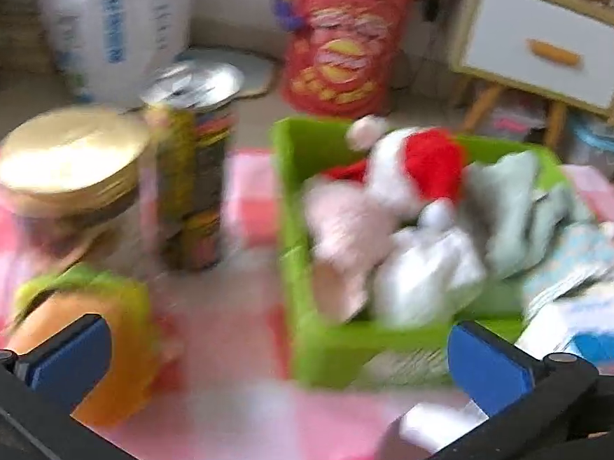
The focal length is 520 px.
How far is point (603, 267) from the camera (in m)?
0.281
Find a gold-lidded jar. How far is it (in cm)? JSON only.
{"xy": [68, 169], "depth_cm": 24.9}
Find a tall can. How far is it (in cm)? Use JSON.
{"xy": [188, 102], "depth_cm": 27.4}
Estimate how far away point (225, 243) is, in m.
0.359
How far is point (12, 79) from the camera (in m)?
1.137
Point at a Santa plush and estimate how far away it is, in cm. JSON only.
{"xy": [410, 169], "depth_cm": 32.2}
